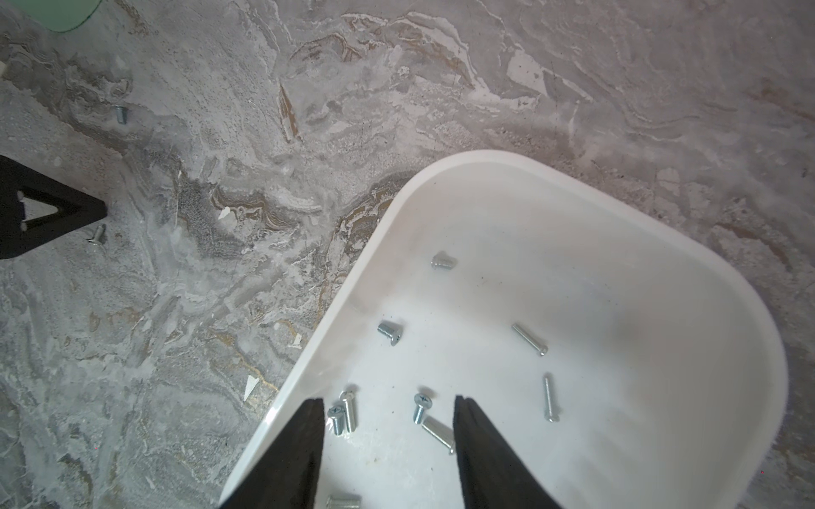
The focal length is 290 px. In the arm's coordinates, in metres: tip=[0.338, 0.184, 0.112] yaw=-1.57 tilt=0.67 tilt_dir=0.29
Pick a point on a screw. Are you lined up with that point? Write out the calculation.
Screw: pixel (422, 401)
Where the gripper would land if lowered vertically: (425, 357)
Gap right in the image ≈ -0.002 m
Gap up in the image ≈ -0.026 m
Image right, in the arm's axes = (cos(yaw), sin(yaw)) = (cos(-1.57), sin(-1.57)) = (0.001, -1.000)
Image up, in the arm's axes = (-sin(yaw), cos(yaw)) = (1.000, 0.001)
Move = gap right × image right + gap up × image up = -0.002 × (0.001, -1.000) + (-0.026) × (1.000, 0.001) = (-0.026, 0.002) m
New position = tip + move = (0.338, 0.184) + (-0.026, 0.002) = (0.312, 0.186) m
Distance to move = √((-0.026)² + 0.002²) = 0.026 m
Lined up (within 0.02 m)? 0.026 ≥ 0.02, so no
